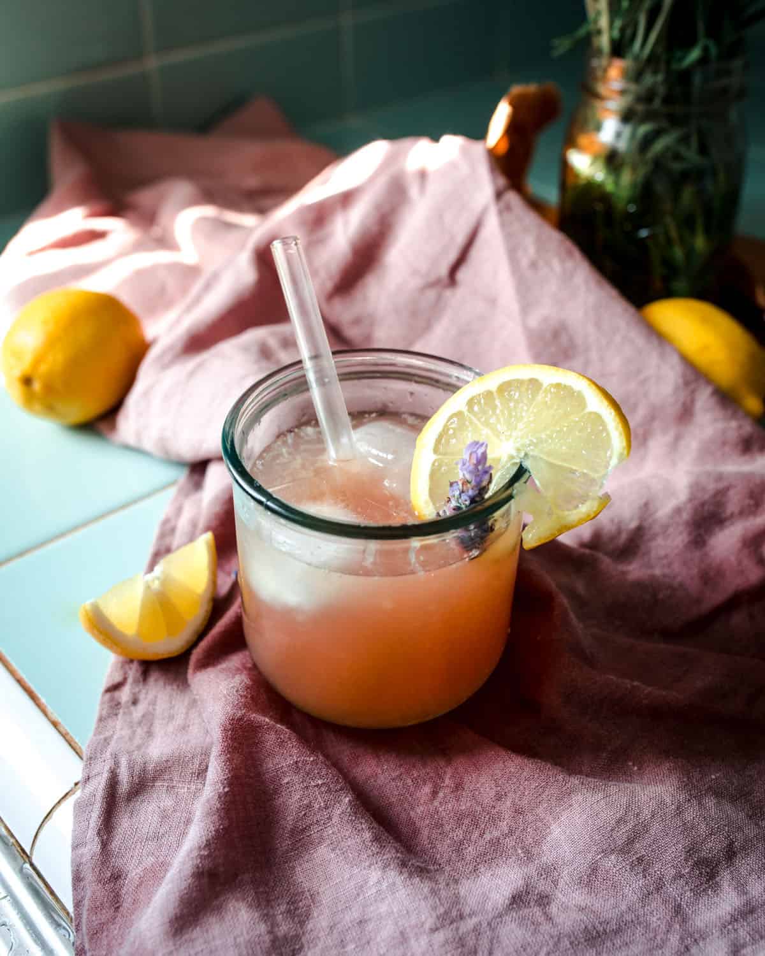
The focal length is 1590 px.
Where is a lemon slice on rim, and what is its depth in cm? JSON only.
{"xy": [530, 439], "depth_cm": 43.3}
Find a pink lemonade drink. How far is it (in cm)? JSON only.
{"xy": [364, 549], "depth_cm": 42.1}
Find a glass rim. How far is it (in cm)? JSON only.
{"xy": [345, 526], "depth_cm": 40.9}
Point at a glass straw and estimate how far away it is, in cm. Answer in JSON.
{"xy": [313, 347], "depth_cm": 46.4}
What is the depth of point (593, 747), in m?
0.458
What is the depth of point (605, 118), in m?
0.613
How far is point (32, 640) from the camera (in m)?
0.488
